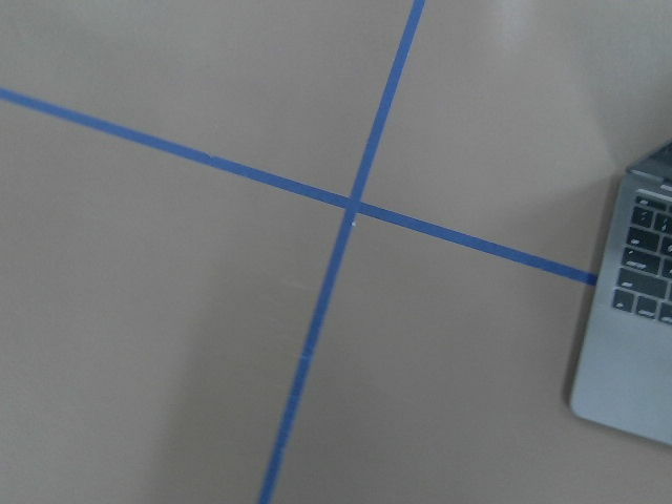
the point at 586,56 camera depth: 434 mm
the point at 43,453 camera depth: 422 mm
the point at 143,478 camera depth: 417 mm
the point at 53,407 camera depth: 425 mm
the point at 579,164 camera depth: 425 mm
the point at 524,298 camera depth: 417 mm
